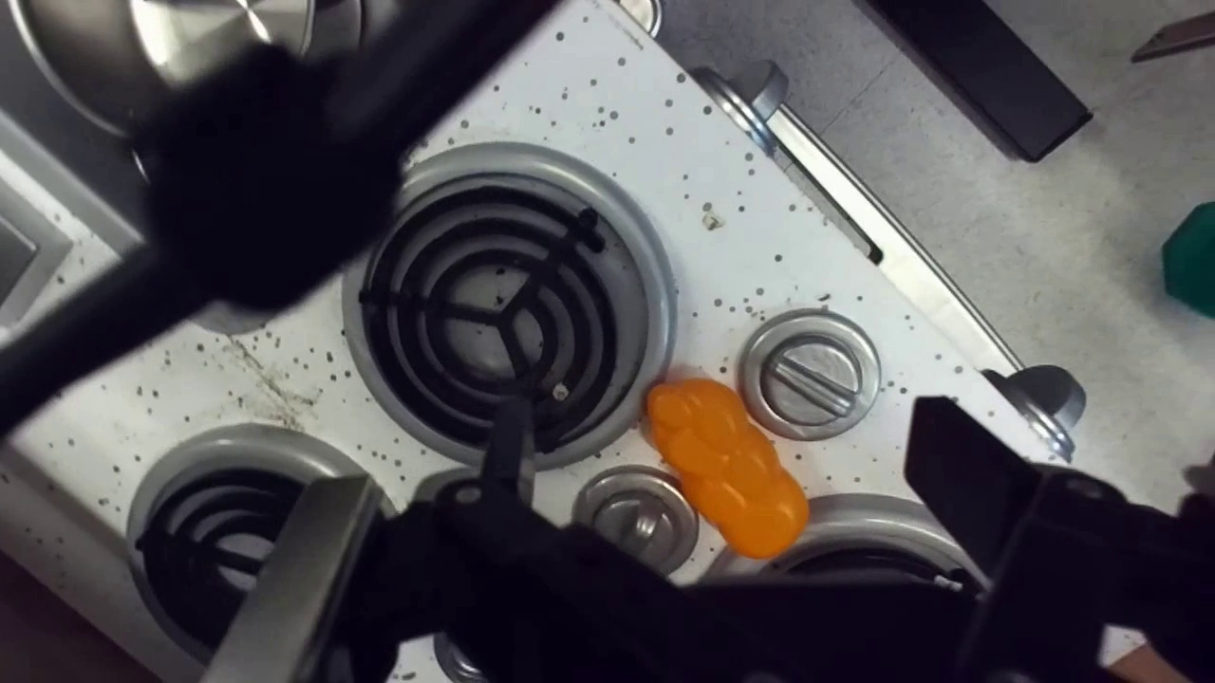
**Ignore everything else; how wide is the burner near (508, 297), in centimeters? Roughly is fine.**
about 12 cm

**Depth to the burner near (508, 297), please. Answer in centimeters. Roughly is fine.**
about 28 cm

